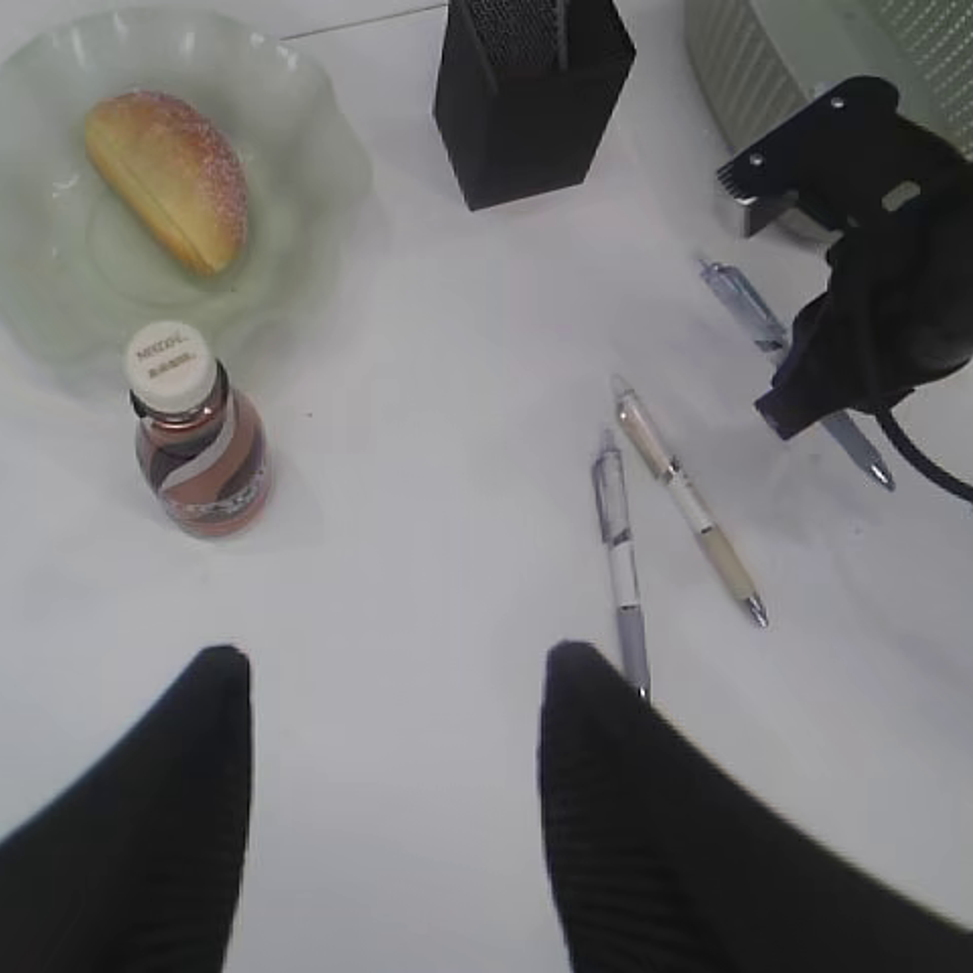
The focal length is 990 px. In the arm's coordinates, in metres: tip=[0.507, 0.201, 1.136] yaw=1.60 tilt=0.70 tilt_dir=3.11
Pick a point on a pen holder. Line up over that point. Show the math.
Pen holder: pixel (519, 130)
Spot straight below the gripper: (344, 775)
Error right in the image ≈ 0.082 m
Error up in the image ≈ 0.314 m
Image right, in the arm's axes = (cos(yaw), sin(yaw)) = (cos(1.60), sin(1.60)) = (-0.029, 1.000)
Image up, in the arm's axes = (-sin(yaw), cos(yaw)) = (-1.000, -0.029)
Move = error right × image right + error up × image up = 0.082 × (-0.029, 1.000) + 0.314 × (-1.000, -0.029) = (-0.316, 0.073) m
Goal = tip + move = (0.507, 0.201) + (-0.316, 0.073) = (0.191, 0.274) m
Length of the move = √((-0.316)² + 0.073²) = 0.324 m
Lined up before moving (within 0.02 m)? 0.324 ≥ 0.02, so no
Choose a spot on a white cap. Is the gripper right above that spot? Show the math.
White cap: pixel (171, 369)
Spot straight below the gripper: (344, 775)
Error right in the image ≈ -0.068 m
Error up in the image ≈ 0.136 m
Image right, in the arm's axes = (cos(yaw), sin(yaw)) = (cos(1.60), sin(1.60)) = (-0.029, 1.000)
Image up, in the arm's axes = (-sin(yaw), cos(yaw)) = (-1.000, -0.029)
Move = error right × image right + error up × image up = -0.068 × (-0.029, 1.000) + 0.136 × (-1.000, -0.029) = (-0.134, -0.072) m
Goal = tip + move = (0.507, 0.201) + (-0.134, -0.072) = (0.373, 0.129) m
Length of the move = √((-0.134)² + (-0.072)²) = 0.152 m
Lined up (within 0.02 m)? 0.152 ≥ 0.02, so no
